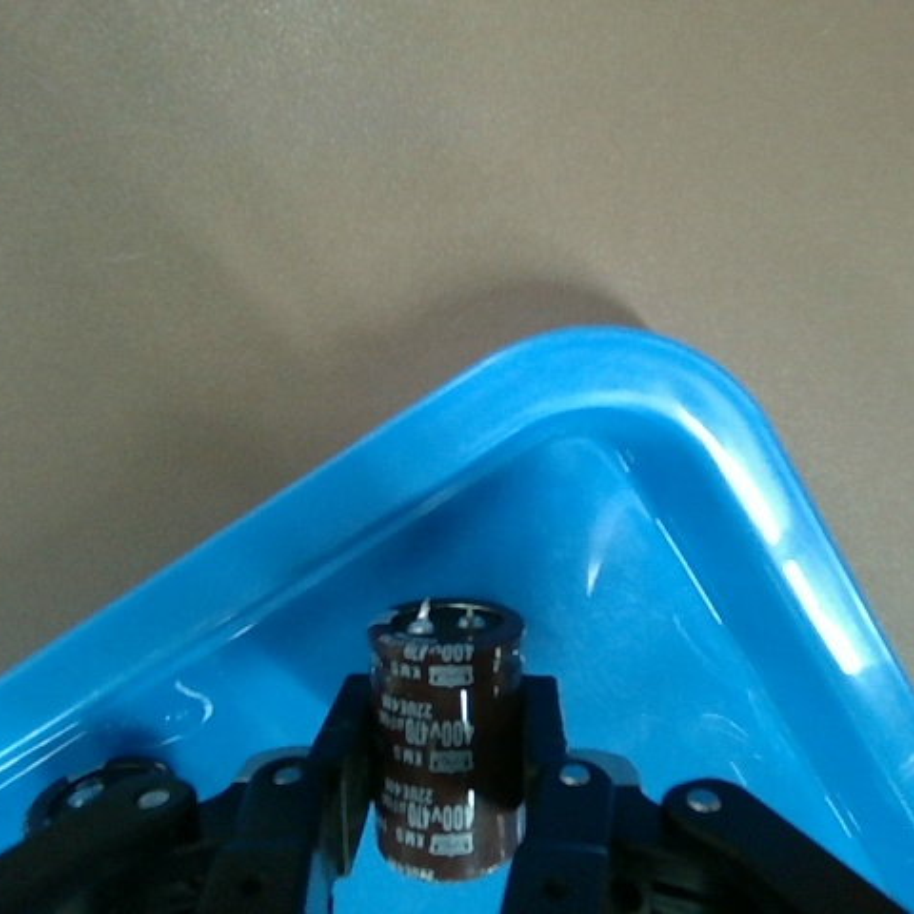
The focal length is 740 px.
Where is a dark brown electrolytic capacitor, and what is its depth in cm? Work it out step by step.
Pixel: (448, 732)
Edge pixels: (378, 741), (523, 739)
Size in the image = √((523 - 378)² + (741 - 739)²) = 145 px
Real size ≈ 2.6 cm
Distance = focal length × real size / size in the image = 740 × 2.6 / 145 = 13.3 cm
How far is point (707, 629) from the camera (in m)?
0.17
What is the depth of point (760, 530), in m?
0.13
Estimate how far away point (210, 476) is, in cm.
15.6
